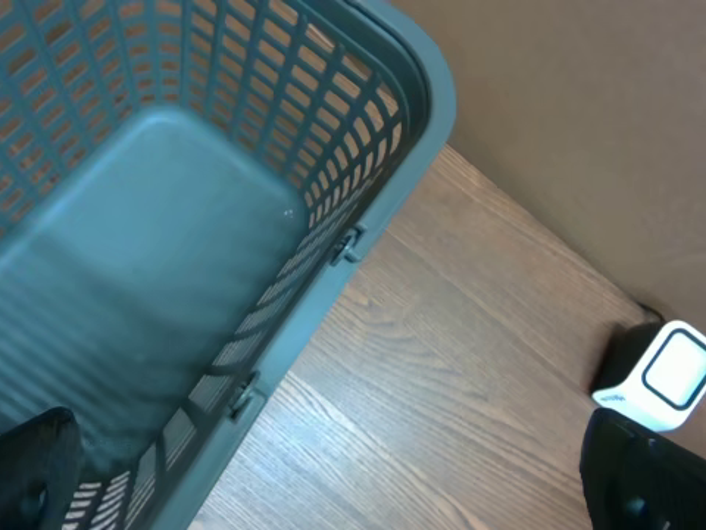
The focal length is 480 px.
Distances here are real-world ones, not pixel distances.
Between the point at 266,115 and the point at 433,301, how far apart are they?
0.977 ft

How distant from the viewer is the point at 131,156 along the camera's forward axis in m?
0.51

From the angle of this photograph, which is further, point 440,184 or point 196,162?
point 440,184

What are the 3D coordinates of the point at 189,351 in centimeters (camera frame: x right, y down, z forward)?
(-16.7, 8.7, 47.5)

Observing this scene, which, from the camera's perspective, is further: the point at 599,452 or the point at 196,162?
the point at 196,162

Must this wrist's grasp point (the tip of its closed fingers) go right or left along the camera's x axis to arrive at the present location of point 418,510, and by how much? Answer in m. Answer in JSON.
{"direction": "right", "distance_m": 0.079}

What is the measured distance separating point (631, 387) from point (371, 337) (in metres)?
0.32

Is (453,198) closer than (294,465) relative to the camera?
No

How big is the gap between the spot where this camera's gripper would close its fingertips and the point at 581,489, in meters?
0.05

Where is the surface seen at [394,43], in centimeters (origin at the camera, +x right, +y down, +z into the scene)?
(2.9, -15.4, 33.4)

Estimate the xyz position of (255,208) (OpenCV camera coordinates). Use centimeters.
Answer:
(-11.1, -6.4, 53.6)

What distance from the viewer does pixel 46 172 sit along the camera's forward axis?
0.44 meters

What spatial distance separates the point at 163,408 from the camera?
0.45 meters

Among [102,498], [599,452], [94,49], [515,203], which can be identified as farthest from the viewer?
[515,203]

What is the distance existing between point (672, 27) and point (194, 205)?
0.48 m

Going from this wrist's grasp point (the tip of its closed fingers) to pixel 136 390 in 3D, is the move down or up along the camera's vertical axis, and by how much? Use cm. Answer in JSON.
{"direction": "down", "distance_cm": 8.8}

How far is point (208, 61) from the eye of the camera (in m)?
0.45

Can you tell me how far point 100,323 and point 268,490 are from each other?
241 mm

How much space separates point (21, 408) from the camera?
16.45 inches

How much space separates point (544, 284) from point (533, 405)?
161mm

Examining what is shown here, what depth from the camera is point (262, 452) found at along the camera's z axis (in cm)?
49.4

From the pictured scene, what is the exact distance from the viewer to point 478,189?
67.1cm

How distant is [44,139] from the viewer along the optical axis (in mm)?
408

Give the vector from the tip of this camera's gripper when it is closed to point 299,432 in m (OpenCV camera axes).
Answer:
(-0.051, 0.146, 0.416)

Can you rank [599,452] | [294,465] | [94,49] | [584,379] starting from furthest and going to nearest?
[584,379] → [294,465] → [94,49] → [599,452]

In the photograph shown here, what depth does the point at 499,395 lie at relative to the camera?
59.5 cm
